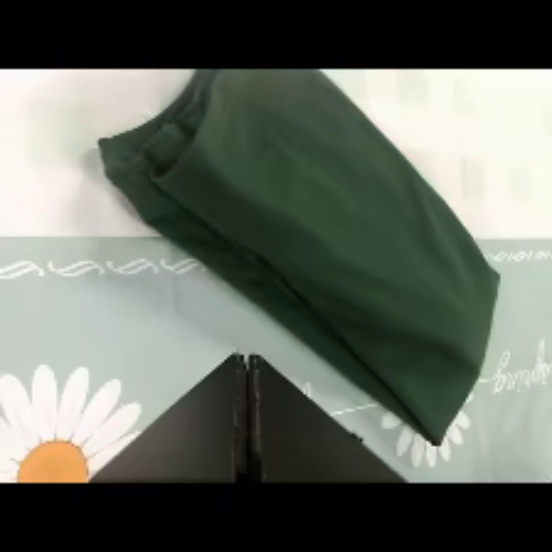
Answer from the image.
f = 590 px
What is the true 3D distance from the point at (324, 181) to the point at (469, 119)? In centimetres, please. about 23.7 cm
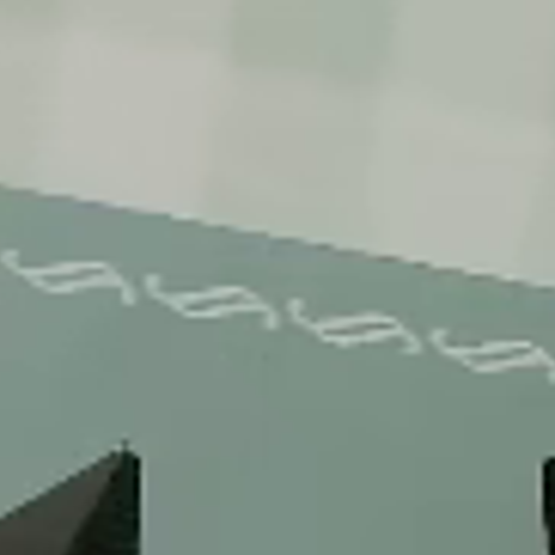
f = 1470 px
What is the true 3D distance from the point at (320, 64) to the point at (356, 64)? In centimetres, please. about 0.9 cm
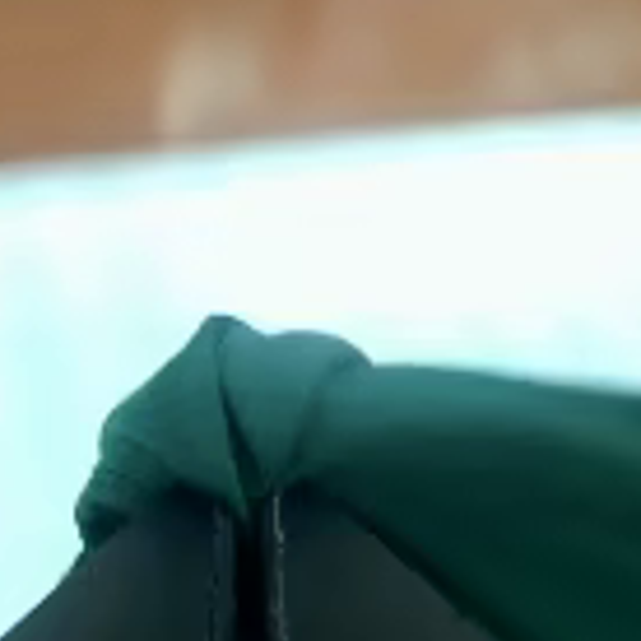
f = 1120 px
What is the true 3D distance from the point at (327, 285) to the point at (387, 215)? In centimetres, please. about 9.1 cm
